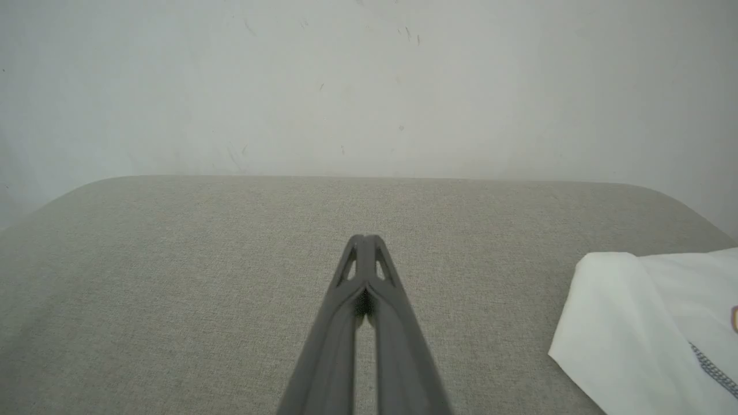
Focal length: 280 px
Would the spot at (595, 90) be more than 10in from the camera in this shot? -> Yes.
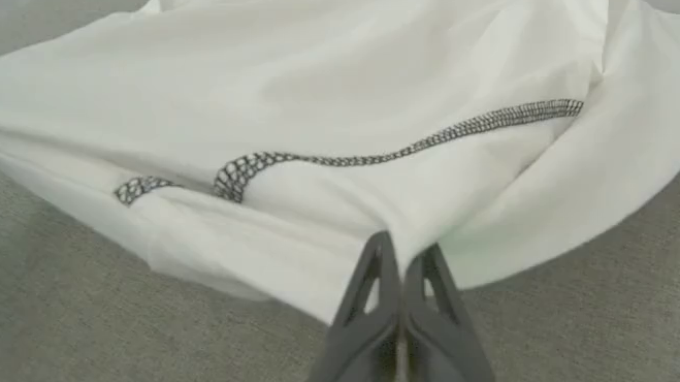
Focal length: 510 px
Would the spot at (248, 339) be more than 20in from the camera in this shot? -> No.
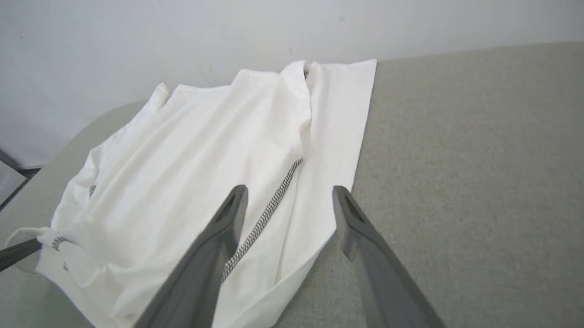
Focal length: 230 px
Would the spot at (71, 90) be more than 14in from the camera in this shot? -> Yes.
